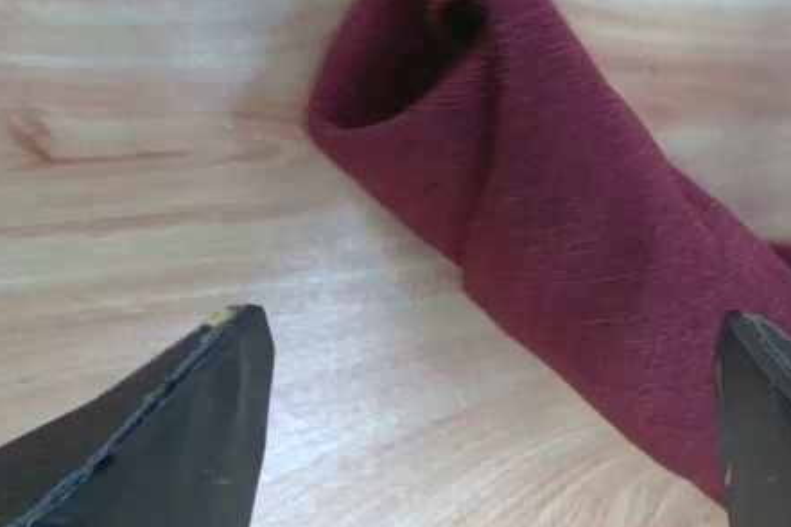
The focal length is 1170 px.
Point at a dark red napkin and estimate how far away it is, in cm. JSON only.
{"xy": [469, 117], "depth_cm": 18.0}
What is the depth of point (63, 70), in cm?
16.8
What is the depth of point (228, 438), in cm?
12.8
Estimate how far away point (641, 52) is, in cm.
22.0
